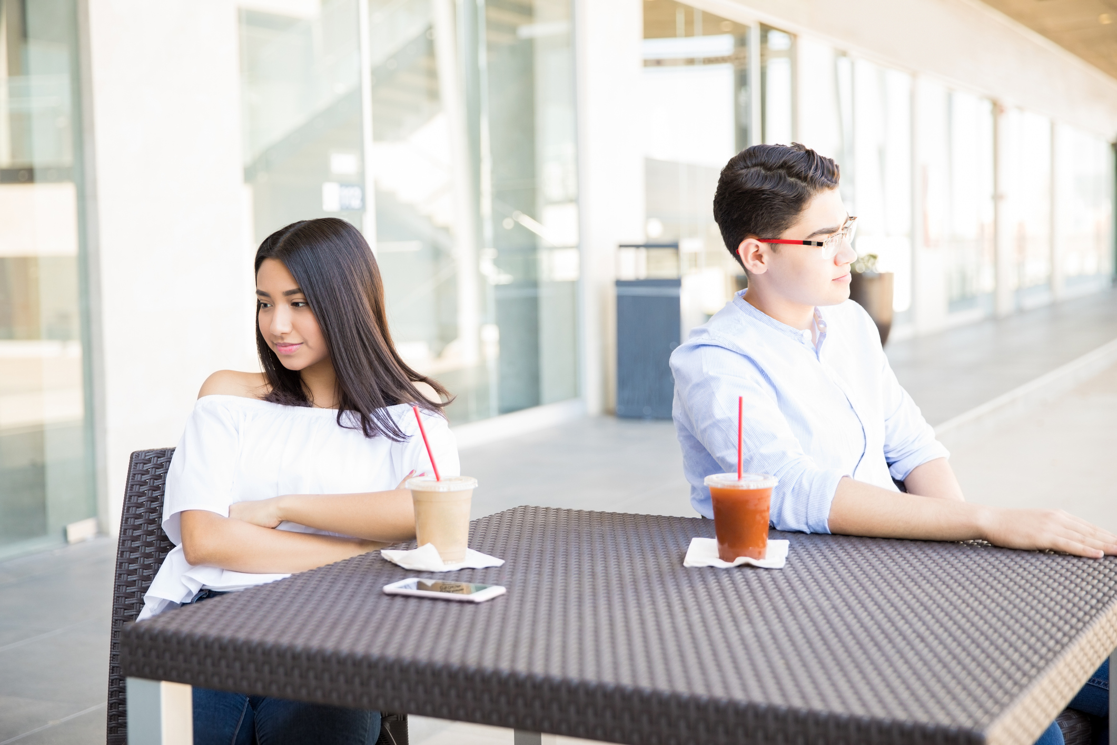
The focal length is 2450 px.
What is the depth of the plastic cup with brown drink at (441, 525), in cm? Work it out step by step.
Edge pixels: (447, 477), (447, 563)
Actual span across the view ≈ 10.9 cm
Span in pixels = 563 − 477 = 86 px
Depth = focal length × actual span / span in pixels = 2450 × 10.9 / 86 = 310.5 cm
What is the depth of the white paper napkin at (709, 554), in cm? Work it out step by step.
Edge pixels: (687, 552), (787, 554)
Actual span across the view ≈ 12.8 cm
Span in pixels = √((787 − 687)² + (554 − 552)²) = 100 px
Depth = focal length × actual span / span in pixels = 2450 × 12.8 / 100 = 313.6 cm
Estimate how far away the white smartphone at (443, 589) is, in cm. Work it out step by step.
Edge pixels: (386, 585), (499, 595)
Actual span across the view ≈ 13.7 cm
Span in pixels = √((499 − 386)² + (595 − 585)²) = 113 px
Depth = focal length × actual span / span in pixels = 2450 × 13.7 / 113 = 297.0 cm
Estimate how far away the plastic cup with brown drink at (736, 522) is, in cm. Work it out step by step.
Edge pixels: (731, 472), (731, 562)
Actual span across the view ≈ 11.2 cm
Span in pixels = 562 − 472 = 90 px
Depth = focal length × actual span / span in pixels = 2450 × 11.2 / 90 = 304.9 cm
